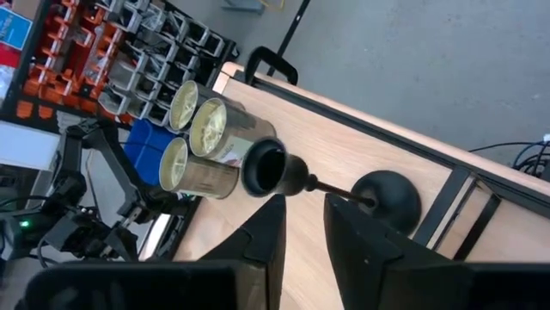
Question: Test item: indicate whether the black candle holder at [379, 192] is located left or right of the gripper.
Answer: right

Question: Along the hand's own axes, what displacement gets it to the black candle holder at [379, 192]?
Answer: 82 mm right, 63 mm down, 128 mm forward

